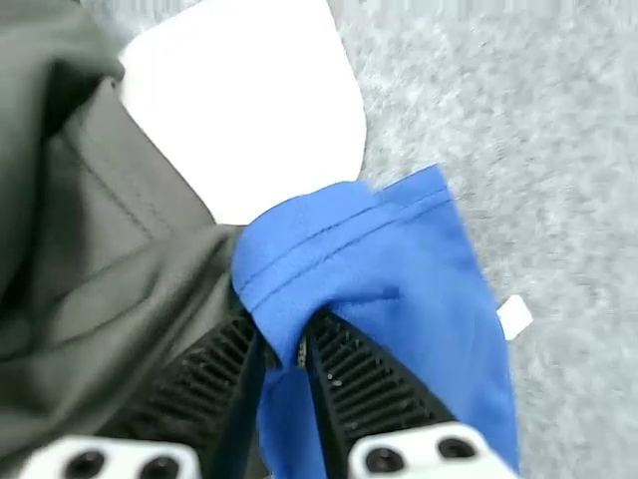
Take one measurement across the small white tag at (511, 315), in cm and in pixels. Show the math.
True size ≈ 1.8 cm
Endpoints: (504, 302), (522, 332)
Apparent size = √((522 − 504)² + (332 − 302)²) = 35 px
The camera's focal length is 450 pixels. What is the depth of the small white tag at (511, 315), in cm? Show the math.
Distance from the camera = focal length × true size / apparent size = 450 × 1.8 / 35 = 23.1 cm
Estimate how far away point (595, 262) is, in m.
0.226
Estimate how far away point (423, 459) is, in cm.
7.2
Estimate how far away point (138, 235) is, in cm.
16.8
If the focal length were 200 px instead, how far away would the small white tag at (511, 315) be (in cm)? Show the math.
Distance from the camera = focal length × true size / apparent size = 200 × 1.8 / 35 = 10.3 cm
